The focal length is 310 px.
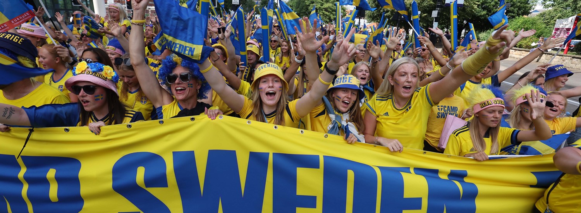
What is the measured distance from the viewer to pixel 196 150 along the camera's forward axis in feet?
8.30

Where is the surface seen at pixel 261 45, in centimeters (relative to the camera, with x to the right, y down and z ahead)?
(-75, -155, 791)

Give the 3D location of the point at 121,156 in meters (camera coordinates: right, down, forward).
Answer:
(-1.41, 0.42, 2.58)

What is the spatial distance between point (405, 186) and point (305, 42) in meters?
1.49

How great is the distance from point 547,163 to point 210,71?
9.59ft

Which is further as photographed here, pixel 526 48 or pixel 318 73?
pixel 526 48

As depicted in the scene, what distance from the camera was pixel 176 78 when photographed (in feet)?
9.79

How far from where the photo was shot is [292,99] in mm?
4328

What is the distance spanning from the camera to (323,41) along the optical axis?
270 centimetres

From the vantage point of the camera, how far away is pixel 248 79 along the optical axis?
5145 mm

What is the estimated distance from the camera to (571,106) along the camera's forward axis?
29.4 ft

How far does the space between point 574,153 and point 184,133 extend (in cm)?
282

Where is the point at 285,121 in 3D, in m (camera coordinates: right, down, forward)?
(-0.05, 0.14, 2.92)

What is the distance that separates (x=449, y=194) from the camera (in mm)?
2496

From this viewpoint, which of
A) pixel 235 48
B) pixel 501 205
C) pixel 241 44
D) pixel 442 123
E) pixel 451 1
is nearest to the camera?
pixel 501 205

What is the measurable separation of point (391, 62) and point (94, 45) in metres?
6.18

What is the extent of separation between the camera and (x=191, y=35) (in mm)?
2541

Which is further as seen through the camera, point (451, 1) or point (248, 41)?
point (451, 1)

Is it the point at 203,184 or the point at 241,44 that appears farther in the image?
the point at 241,44

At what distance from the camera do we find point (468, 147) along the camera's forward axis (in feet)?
9.46

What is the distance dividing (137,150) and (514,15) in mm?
42578

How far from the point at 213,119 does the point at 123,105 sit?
109cm

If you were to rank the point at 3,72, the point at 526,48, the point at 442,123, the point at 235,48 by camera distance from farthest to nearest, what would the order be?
the point at 526,48 > the point at 235,48 > the point at 442,123 > the point at 3,72
